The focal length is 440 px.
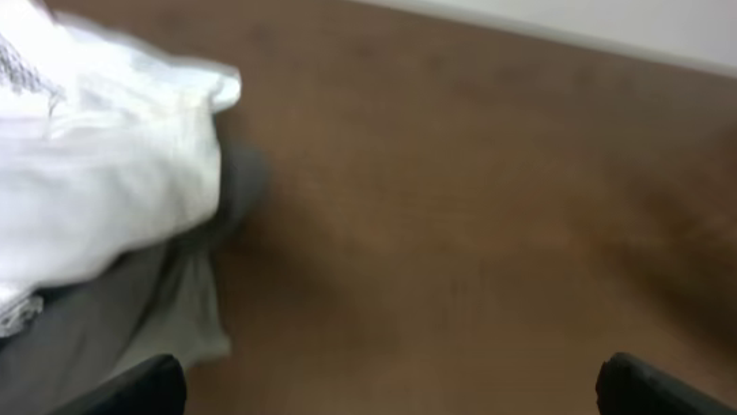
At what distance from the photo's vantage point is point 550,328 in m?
0.391

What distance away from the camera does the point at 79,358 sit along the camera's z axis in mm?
228

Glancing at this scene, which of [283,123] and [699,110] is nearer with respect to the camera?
[283,123]

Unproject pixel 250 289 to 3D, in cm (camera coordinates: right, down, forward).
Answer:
(-8.8, 6.2, 33.6)

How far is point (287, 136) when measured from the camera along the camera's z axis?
420mm

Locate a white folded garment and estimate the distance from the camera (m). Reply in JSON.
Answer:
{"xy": [65, 154], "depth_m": 0.216}

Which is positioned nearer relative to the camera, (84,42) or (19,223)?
(19,223)

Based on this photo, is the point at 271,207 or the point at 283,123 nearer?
the point at 271,207

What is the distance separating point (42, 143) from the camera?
0.715 feet

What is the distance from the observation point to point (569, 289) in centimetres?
42.0

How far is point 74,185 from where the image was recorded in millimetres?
209

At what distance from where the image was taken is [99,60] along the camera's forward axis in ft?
0.831

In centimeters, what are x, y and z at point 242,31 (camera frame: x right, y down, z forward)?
(-13.1, -18.3, 47.3)

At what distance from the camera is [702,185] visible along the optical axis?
57.7 centimetres

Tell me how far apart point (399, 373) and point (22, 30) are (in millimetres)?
314

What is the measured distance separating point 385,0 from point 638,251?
43.1 centimetres

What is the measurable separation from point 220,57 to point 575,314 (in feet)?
1.397

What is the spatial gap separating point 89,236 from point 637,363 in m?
0.218
